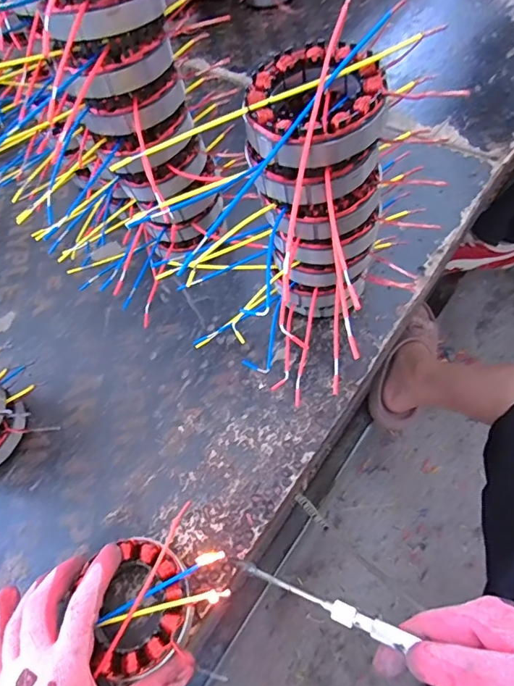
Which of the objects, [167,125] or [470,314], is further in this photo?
[470,314]

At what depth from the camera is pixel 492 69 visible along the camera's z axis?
631 mm

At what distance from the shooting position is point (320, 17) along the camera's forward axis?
0.750 m

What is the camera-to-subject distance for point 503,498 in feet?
1.916

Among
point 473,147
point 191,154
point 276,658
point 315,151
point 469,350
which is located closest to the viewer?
point 315,151

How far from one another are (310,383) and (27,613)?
0.902ft

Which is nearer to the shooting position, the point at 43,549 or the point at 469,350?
the point at 43,549

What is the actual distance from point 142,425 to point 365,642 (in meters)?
0.630

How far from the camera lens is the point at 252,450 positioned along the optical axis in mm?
405

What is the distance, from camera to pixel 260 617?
0.809m

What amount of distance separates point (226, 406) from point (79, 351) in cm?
16.9

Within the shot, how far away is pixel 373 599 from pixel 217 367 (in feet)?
2.052

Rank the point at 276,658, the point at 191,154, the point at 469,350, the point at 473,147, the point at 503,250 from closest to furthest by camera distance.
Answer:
the point at 191,154 → the point at 473,147 → the point at 276,658 → the point at 503,250 → the point at 469,350

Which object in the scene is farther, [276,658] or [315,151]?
[276,658]

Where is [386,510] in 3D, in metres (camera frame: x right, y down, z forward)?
(0.242, 0.313, 0.891)

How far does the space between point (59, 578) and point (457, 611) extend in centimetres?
26.2

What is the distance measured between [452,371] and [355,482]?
1.095 feet

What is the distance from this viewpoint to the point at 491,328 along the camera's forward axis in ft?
3.412

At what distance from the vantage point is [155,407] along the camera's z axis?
1.427 feet

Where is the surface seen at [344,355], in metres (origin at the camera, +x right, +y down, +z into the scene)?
(0.082, 0.012, 0.444)

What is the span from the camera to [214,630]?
0.684 metres

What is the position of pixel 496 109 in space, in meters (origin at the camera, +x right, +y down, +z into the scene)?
(0.292, -0.286, 0.588)

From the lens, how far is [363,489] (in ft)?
2.993
